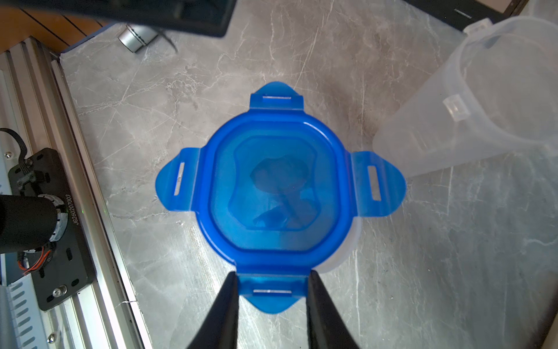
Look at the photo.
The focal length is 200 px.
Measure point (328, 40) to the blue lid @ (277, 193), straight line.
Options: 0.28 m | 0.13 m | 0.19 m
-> 0.28 m
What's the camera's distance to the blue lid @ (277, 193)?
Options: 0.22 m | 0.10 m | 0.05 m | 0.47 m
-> 0.10 m
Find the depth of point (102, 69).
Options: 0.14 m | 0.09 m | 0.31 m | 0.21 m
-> 0.31 m
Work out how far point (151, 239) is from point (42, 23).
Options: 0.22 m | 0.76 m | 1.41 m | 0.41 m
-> 0.41 m
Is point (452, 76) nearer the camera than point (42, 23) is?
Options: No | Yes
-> Yes
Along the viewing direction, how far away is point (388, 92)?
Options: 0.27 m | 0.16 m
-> 0.27 m
